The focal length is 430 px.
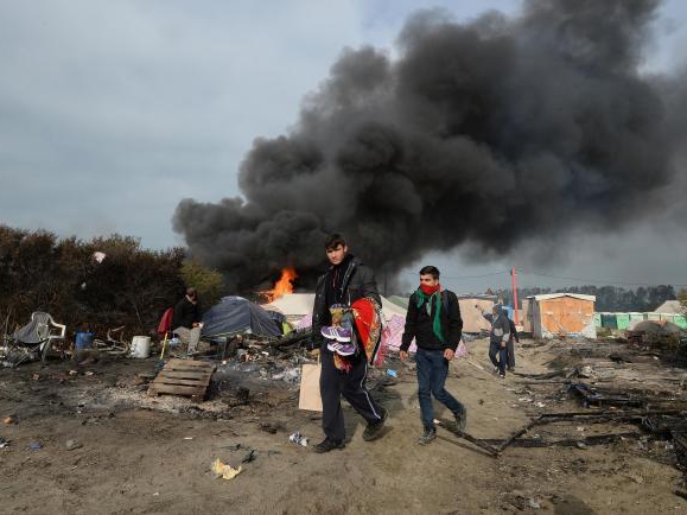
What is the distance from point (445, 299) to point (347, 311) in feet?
3.81

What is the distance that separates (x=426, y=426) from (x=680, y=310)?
601 inches

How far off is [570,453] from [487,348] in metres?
14.9

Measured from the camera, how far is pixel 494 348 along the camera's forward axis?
33.9 feet

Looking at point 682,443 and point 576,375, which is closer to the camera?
point 682,443

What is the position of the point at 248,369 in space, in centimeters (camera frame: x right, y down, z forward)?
(-187, 222, 846)

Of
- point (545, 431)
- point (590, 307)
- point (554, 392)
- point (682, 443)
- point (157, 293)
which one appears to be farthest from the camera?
point (590, 307)

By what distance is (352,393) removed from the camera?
3.87 m

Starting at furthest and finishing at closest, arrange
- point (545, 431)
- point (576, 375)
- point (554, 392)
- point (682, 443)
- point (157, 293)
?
point (157, 293), point (576, 375), point (554, 392), point (545, 431), point (682, 443)

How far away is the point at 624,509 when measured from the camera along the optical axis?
293 cm

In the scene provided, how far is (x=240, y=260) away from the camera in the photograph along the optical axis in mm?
25492

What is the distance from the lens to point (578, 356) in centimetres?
1387

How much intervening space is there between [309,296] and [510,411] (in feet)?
50.1

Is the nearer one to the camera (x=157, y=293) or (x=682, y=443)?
(x=682, y=443)

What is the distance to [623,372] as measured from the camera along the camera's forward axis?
9.97 metres

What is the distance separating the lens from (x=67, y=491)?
293cm

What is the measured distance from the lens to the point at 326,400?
3.73m

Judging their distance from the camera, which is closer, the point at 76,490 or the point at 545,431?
the point at 76,490

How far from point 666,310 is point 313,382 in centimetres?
5211

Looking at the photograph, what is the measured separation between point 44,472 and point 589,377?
945 centimetres

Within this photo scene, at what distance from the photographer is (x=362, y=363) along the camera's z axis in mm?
3854

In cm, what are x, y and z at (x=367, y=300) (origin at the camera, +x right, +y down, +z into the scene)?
(21, 39, 383)

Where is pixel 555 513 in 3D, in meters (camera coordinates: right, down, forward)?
(1.46, 1.76, 2.90)
